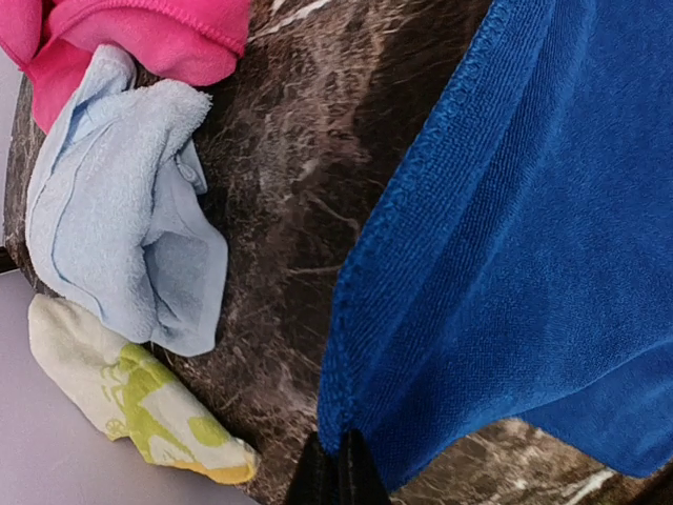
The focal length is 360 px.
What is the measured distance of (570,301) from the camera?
0.430 feet

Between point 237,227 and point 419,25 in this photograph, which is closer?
point 419,25

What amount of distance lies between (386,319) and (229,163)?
0.460 ft

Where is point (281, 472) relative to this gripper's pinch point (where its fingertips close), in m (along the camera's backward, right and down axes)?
(-0.146, -0.038, 0.113)

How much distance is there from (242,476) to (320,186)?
0.217 metres

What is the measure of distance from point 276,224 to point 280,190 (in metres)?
0.019

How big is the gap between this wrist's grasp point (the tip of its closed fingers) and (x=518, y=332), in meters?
0.091

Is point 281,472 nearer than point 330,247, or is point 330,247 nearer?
point 330,247

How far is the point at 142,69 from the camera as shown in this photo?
0.694 feet

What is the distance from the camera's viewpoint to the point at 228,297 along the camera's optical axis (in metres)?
0.219

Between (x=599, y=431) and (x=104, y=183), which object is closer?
(x=599, y=431)

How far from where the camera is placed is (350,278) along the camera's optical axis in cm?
10.0

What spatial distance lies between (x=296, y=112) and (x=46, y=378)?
39.1cm

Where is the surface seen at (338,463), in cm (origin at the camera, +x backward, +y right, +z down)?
(-7.6, 0.2, 5.0)

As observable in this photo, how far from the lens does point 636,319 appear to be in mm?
118

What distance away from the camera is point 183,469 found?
30.1 cm

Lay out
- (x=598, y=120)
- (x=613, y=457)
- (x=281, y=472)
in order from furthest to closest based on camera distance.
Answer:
1. (x=281, y=472)
2. (x=613, y=457)
3. (x=598, y=120)

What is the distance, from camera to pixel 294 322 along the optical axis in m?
0.205

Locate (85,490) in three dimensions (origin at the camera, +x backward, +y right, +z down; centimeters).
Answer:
(-23.0, -22.3, 21.9)

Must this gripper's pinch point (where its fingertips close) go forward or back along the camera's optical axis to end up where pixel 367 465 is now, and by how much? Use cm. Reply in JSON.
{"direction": "back", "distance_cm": 2.1}

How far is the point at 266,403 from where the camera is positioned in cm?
22.7

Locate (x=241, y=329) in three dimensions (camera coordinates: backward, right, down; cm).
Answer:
(-22.1, -5.5, 4.8)

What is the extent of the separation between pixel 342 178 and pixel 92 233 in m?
0.143

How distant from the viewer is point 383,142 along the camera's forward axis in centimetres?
16.7

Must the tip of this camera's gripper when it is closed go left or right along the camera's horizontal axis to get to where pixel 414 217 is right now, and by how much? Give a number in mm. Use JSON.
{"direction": "right", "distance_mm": 23}

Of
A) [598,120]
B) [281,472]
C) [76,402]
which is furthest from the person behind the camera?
[76,402]
